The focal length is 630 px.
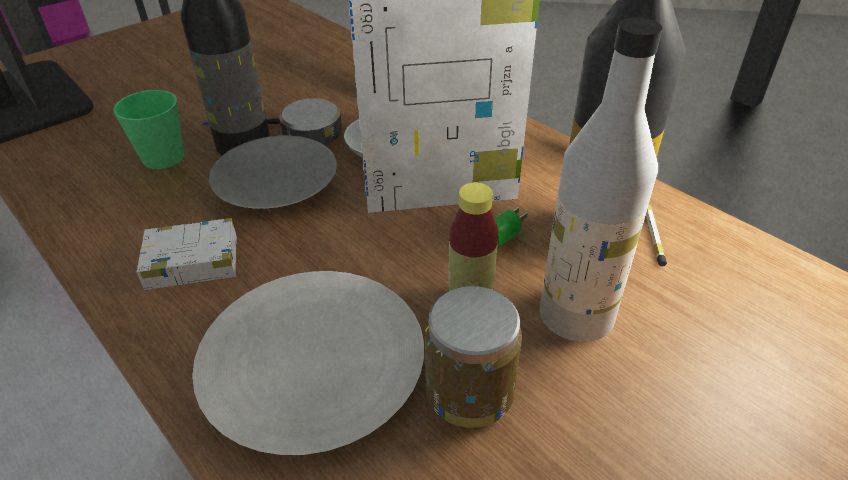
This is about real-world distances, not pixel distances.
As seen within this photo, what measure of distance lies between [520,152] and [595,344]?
9.70 inches

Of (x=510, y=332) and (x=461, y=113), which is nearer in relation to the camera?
(x=510, y=332)

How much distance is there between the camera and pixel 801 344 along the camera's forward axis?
61.2cm

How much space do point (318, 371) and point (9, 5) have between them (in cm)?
161.1

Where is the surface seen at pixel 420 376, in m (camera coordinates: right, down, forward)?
(-0.003, 0.127, 0.589)

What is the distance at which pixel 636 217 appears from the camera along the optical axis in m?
0.52

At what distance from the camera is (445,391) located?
519 millimetres

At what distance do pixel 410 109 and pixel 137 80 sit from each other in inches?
23.16

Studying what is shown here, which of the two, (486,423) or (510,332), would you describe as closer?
(510,332)

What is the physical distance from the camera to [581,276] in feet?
1.84

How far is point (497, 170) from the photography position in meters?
0.76

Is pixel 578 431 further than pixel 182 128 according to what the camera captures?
No

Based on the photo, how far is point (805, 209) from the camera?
1.82 meters

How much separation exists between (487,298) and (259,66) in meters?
0.72

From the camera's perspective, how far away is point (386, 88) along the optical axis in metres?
0.66

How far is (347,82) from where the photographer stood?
3.357 feet

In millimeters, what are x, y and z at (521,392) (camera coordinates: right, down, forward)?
(89, 139, 574)
